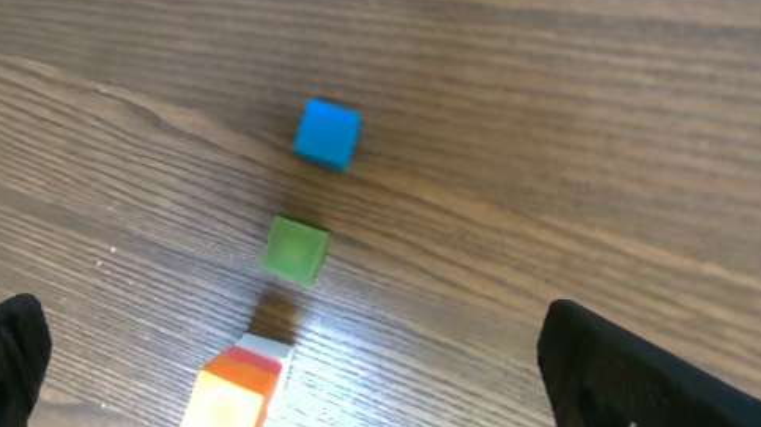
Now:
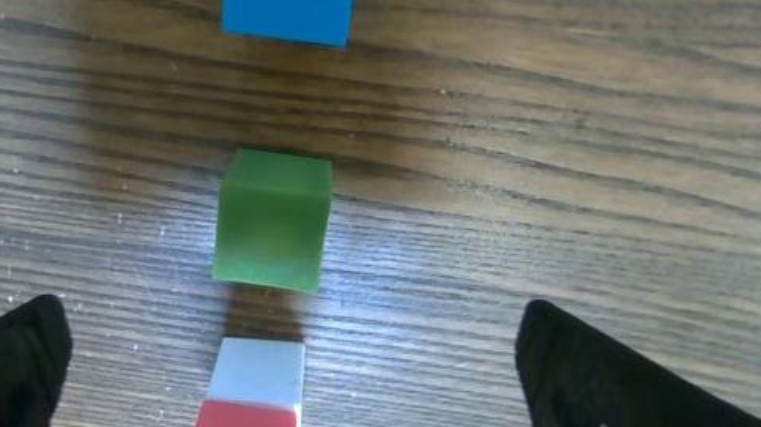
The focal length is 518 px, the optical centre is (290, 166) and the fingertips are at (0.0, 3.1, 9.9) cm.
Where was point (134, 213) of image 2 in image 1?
[219, 243]
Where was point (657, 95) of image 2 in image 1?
[502, 230]
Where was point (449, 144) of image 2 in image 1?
[394, 236]
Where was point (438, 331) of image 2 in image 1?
[376, 354]
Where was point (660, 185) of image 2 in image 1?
[506, 281]
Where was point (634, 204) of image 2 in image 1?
[491, 289]
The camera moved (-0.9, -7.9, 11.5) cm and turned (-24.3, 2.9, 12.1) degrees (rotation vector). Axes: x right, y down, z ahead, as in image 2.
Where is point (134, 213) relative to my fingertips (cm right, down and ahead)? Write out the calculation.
Match in image 1: (219, 243)
Lens distortion: small
With the camera's turn undone = (219, 243) rotated by (24.3, -2.9, -12.1) degrees = (184, 37)
Shift in y = 37 - 213 = -176 px
Pixels from centre = 37 - 166 = -129 px
Depth = (focal length * move down - pixels from centre * move ahead) / shift = (518 * (-7.9) - (-129) * 11.5) / (-176) = (-4092.2 - (-1483.5)) / (-176) = -2608.7 / (-176) = 14.8 cm
Right of the camera = (x - centre x) * depth / focal length = (134 - 290) * 14.8 / 518 = -4.5 cm
Down from the camera = (y - centre y) * depth / focal length = (213 - 166) * 14.8 / 518 = 1.3 cm
From the fingertips = (right, down, depth) - fingertips = (-4.5, 1.3, 14.8) - (0.0, 3.1, 9.9) = (-4.5, -1.8, 4.9) cm
Between the fingers? no
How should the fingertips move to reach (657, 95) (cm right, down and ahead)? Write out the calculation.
Match in image 1: (502, 230)
Lens distortion: small
With the camera's turn undone = (502, 230) rotated by (24.3, -2.9, -12.1) degrees = (468, -39)
Shift in x = 468 - 657 = -189 px
Pixels from centre = 468 - 290 = 178 px
Depth = (focal length * move right - pixels from centre * move ahead) / shift = (518 * (-0.9) - 178 * 11.5) / (-189) = (-466.2 - 2047) / (-189) = -2513.2 / (-189) = 13.3 cm
Right of the camera = (x - centre x) * depth / focal length = (657 - 290) * 13.3 / 518 = 9.4 cm
Down from the camera = (y - centre y) * depth / focal length = (95 - 166) * 13.3 / 518 = -1.8 cm
From the fingertips = (right, down, depth) - fingertips = (9.4, -1.8, 13.3) - (0.0, 3.1, 9.9) = (9.4, -4.9, 3.4) cm
Between the fingers? no
